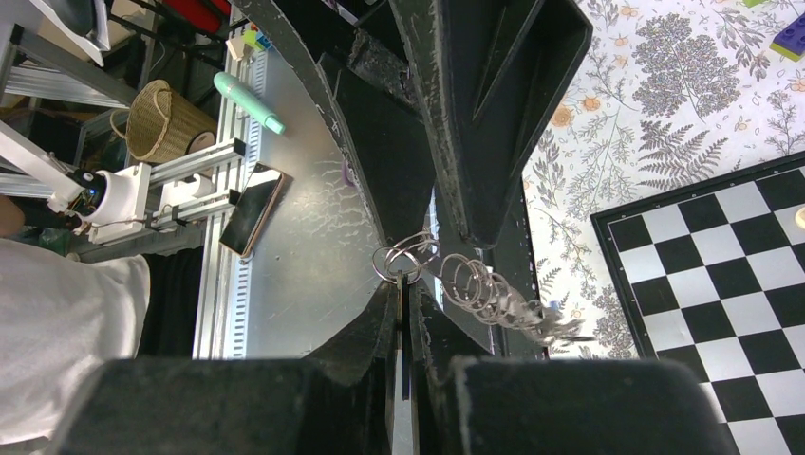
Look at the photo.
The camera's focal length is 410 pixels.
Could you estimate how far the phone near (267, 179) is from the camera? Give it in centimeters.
Approximately 72.8 centimeters.
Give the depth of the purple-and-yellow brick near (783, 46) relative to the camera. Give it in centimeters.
The depth is 44.1 centimeters.
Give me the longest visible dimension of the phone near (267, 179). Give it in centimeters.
15.9 centimeters, roughly.
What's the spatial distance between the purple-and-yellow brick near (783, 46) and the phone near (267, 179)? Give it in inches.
About 28.5 inches, straight-line.
